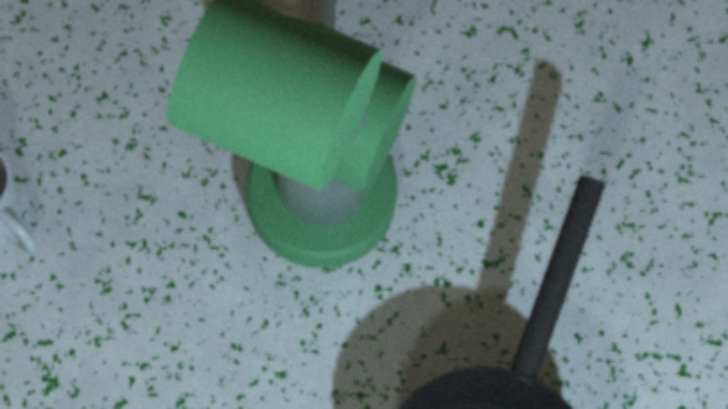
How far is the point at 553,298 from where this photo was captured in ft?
5.07

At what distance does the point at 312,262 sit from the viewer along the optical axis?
164.0cm

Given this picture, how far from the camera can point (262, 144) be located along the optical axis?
1212 millimetres

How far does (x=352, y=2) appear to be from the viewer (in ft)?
5.73

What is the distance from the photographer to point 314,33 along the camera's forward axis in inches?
47.88

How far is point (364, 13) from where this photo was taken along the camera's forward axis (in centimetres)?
174.3

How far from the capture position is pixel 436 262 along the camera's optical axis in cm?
166.3

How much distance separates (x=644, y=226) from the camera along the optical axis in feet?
5.52

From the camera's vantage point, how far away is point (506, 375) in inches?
60.72

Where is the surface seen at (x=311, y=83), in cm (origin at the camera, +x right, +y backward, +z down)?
(-3.2, -119.5, -7.5)
